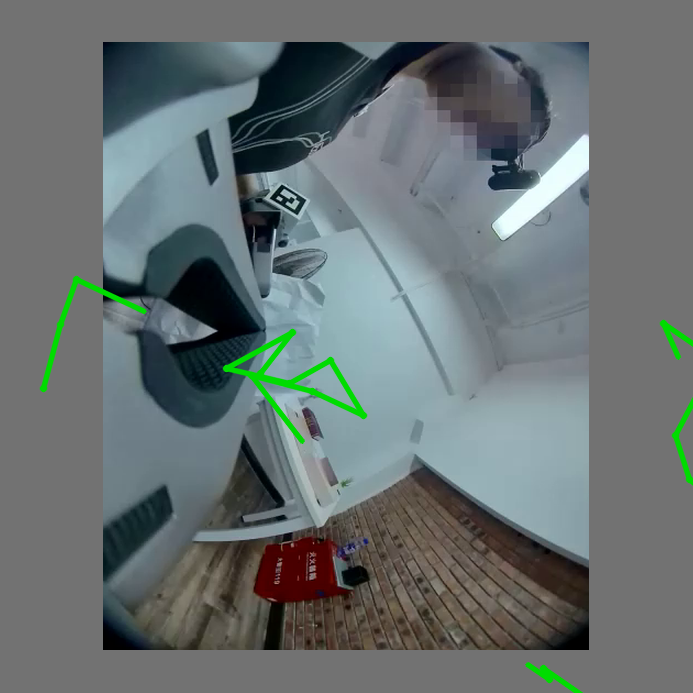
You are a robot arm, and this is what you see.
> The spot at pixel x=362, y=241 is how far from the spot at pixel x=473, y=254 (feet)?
4.8 ft
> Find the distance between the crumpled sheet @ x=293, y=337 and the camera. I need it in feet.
0.8 ft
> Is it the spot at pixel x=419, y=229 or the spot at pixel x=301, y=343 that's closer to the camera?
The spot at pixel x=301, y=343
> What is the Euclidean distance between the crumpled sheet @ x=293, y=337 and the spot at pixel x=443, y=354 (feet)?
5.6 ft
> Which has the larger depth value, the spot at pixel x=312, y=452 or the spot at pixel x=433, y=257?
The spot at pixel x=433, y=257
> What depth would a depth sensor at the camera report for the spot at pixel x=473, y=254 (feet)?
5.3 ft
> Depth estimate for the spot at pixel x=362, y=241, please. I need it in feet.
5.6 ft
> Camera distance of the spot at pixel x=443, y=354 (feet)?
5.2 ft
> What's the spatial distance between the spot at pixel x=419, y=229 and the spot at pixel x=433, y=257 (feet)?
1.5 ft
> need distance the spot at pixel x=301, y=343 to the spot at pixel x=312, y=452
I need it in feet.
2.7 ft
